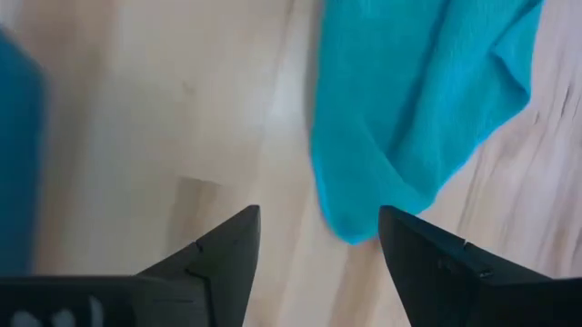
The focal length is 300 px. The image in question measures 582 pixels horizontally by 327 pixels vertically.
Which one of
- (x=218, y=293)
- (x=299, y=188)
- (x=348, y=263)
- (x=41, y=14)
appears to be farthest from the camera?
(x=348, y=263)

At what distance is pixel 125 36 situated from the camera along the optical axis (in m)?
0.157

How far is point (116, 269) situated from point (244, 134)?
10.9 centimetres

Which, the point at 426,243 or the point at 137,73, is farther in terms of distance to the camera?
the point at 137,73

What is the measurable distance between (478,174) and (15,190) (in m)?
0.330

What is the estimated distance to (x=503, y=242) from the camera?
0.964ft

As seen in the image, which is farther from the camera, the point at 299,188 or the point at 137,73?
the point at 299,188

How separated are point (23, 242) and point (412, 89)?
0.260 metres

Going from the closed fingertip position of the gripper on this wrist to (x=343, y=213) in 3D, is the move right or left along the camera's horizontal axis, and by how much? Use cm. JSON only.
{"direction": "right", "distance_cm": 2.7}

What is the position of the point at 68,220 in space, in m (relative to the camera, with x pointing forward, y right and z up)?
(0.160, -0.122, -0.030)

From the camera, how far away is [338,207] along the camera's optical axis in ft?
0.713

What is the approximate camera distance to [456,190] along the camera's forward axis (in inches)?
10.26

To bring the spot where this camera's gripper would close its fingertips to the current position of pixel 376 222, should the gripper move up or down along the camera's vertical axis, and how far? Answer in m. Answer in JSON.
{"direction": "down", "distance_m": 0.026}

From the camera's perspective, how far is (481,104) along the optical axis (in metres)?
0.248

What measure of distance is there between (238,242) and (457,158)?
9.22 inches

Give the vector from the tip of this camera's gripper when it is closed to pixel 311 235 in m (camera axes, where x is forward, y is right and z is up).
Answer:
(0.106, 0.004, -0.033)

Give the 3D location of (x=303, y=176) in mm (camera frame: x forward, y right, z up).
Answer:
(206, 8, -8)

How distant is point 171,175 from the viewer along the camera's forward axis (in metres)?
0.175

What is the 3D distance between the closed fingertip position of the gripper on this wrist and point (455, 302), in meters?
0.053

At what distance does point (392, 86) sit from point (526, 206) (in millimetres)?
210

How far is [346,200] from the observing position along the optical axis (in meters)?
0.218

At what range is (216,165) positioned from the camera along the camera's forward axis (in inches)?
7.23

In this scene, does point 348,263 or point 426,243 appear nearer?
point 426,243

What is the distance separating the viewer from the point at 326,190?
213 mm

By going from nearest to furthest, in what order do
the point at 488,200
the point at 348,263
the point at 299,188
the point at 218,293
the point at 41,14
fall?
the point at 218,293
the point at 41,14
the point at 299,188
the point at 348,263
the point at 488,200

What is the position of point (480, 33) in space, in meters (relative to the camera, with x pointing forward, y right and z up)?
(0.234, 0.151, 0.106)

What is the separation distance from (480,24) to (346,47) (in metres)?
0.122
